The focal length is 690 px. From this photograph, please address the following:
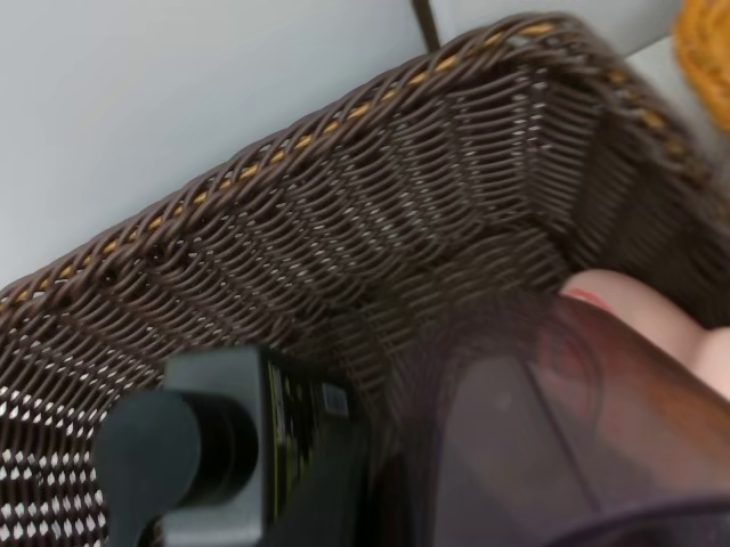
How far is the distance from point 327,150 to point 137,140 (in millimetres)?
99

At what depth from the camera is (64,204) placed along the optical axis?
1.137 ft

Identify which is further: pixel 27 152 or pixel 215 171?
pixel 27 152

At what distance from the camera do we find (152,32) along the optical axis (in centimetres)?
27.7

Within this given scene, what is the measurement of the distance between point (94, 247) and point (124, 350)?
62mm

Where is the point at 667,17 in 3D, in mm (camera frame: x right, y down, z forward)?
(147, -122, 339)

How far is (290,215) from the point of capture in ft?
0.997

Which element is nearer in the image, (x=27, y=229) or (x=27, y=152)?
(x=27, y=152)

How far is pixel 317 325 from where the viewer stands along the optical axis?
352 mm

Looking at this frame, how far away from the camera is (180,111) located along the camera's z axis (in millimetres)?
313

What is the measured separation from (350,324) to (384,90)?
0.400 feet

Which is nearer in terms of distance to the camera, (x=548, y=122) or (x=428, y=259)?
(x=548, y=122)

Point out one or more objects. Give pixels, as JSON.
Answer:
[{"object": "dark green pump bottle", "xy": [217, 450]}, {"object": "pink bottle", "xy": [639, 325]}, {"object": "cup", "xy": [536, 445]}]

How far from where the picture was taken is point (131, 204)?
14.06 inches

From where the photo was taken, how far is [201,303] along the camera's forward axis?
327mm

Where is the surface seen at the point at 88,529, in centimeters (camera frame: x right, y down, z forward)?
(-14.1, 13.4, 36.0)

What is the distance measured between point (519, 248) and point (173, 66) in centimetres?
17.6

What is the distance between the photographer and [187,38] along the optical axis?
0.928 ft
